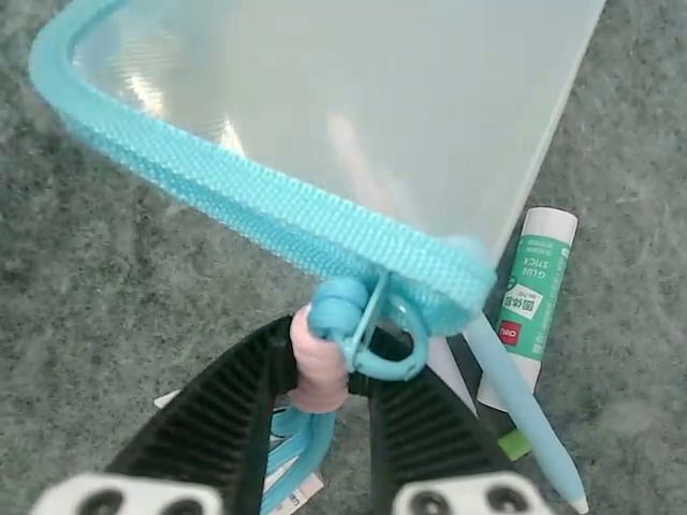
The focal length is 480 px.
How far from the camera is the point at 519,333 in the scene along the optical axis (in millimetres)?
188

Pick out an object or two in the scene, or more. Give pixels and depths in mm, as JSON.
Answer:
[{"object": "blue pen", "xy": [526, 413], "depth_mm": 174}, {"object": "green-and-white glue stick", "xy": [532, 295], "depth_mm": 189}]

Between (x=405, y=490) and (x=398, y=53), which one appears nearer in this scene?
(x=405, y=490)

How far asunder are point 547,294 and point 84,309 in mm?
174

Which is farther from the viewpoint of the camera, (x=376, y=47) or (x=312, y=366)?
(x=376, y=47)

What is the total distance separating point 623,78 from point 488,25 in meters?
0.068

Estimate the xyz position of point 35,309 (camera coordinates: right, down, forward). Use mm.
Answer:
(-114, 19, 175)

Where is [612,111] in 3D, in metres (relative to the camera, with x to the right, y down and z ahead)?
(0.116, -0.066, 0.218)

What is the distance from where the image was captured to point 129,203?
0.183 meters

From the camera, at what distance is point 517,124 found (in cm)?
20.8

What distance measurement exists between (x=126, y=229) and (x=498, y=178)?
0.149m

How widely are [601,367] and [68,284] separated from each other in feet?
0.707

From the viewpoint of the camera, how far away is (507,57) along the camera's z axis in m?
0.208

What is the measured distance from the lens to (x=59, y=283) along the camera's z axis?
0.580 feet

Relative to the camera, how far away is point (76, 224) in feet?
0.588

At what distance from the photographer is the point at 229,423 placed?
3.60 inches

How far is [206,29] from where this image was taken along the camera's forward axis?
0.620ft
